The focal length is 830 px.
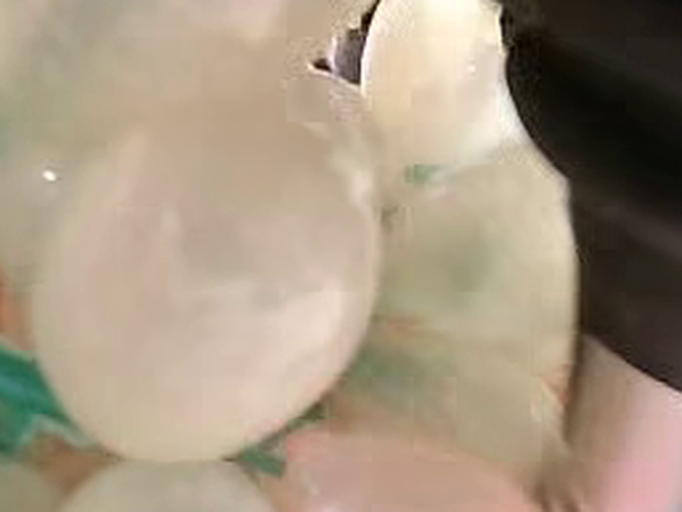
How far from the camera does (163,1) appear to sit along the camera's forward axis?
0.072 meters

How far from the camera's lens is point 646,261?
0.231 feet

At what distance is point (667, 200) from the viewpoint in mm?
65

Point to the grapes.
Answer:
(181, 253)

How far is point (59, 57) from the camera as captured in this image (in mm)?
73

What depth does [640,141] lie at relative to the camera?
0.065 m

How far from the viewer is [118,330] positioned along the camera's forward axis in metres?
0.076
